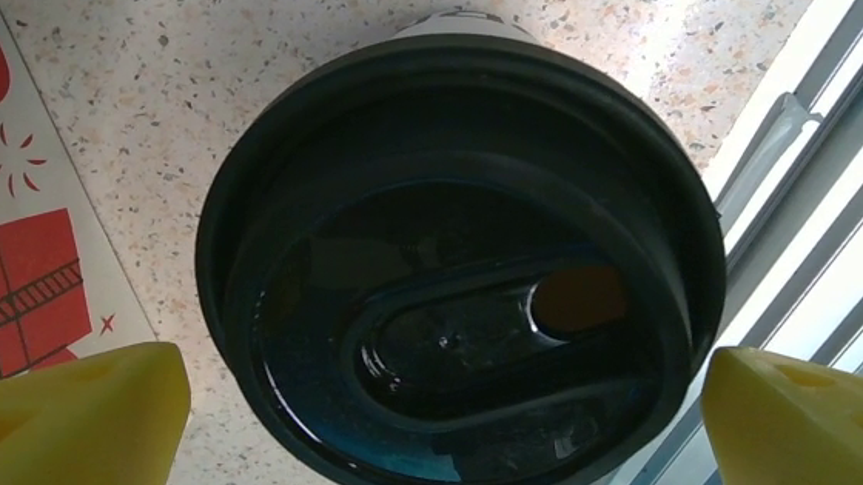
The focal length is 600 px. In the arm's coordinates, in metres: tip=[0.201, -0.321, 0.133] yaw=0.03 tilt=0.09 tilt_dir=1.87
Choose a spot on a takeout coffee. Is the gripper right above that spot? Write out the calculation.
Takeout coffee: pixel (458, 279)
Going straight down, the gripper lands at: (443, 364)
Error right in the picture ≈ 0.003 m
Error up in the picture ≈ 0.017 m
Picture right, in the arm's axes = (cos(yaw), sin(yaw)) = (cos(0.03), sin(0.03)) = (1.000, 0.030)
Picture up, in the arm's axes = (-sin(yaw), cos(yaw)) = (-0.030, 1.000)
Move = error right × picture right + error up × picture up = 0.003 × (1.000, 0.030) + 0.017 × (-0.030, 1.000) = (0.002, 0.017) m
New position = tip + move = (0.201, -0.321) + (0.002, 0.017) = (0.203, -0.304) m
Length of the move = √(0.002² + 0.017²) = 0.017 m
Lined up (within 0.02 m)? 0.017 < 0.02, so yes
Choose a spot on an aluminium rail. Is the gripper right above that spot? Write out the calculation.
Aluminium rail: pixel (849, 142)
Going straight down, the gripper lands at: (443, 364)
Error right in the picture ≈ 0.136 m
Error up in the picture ≈ -0.006 m (as if seen from straight overhead; perspective puts the point's pixel above the landing spot)
Picture right, in the arm's axes = (cos(yaw), sin(yaw)) = (cos(0.03), sin(0.03)) = (1.000, 0.030)
Picture up, in the arm's axes = (-sin(yaw), cos(yaw)) = (-0.030, 1.000)
Move = error right × picture right + error up × picture up = 0.136 × (1.000, 0.030) + (-0.006) × (-0.030, 1.000) = (0.136, -0.002) m
New position = tip + move = (0.201, -0.321) + (0.136, -0.002) = (0.337, -0.323) m
Length of the move = √(0.136² + (-0.002)²) = 0.136 m
Lined up (within 0.02 m)? 0.136 ≥ 0.02, so no
